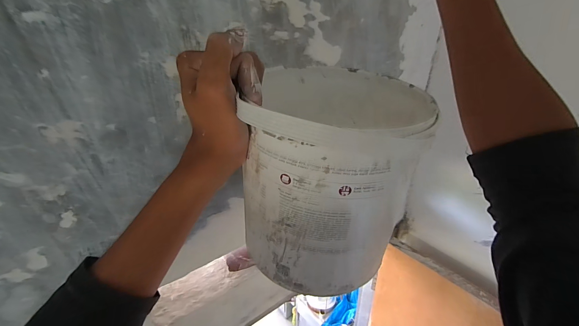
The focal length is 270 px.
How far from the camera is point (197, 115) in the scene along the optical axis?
0.664 feet

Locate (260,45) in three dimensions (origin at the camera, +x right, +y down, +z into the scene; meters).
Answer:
(-0.038, -0.153, 0.353)

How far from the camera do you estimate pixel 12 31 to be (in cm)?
21.8

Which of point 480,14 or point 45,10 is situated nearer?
point 45,10

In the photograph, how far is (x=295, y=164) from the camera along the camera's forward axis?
20.7cm

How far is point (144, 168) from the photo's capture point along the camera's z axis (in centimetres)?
32.3

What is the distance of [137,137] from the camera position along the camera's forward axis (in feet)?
1.00

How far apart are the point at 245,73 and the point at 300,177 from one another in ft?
0.30

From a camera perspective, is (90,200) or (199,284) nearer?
(90,200)

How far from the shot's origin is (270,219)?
9.88 inches

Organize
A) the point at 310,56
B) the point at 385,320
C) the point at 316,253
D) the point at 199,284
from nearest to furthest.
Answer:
the point at 316,253 < the point at 310,56 < the point at 199,284 < the point at 385,320

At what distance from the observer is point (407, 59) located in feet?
1.81

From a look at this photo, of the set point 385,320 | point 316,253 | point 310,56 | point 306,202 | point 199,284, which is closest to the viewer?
point 306,202

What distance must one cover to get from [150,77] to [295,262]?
0.24 metres

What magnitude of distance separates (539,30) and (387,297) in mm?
756

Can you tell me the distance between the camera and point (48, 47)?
233 millimetres

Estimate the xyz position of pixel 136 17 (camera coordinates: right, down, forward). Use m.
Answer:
(-0.149, -0.141, 0.264)

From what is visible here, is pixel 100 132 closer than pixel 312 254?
No

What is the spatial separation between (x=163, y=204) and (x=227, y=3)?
238 mm

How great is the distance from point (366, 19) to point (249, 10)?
0.22 meters

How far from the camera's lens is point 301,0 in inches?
14.53

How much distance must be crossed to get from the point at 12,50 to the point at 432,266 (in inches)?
32.82

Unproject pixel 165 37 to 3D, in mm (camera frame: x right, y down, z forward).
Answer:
(-130, -131, 284)
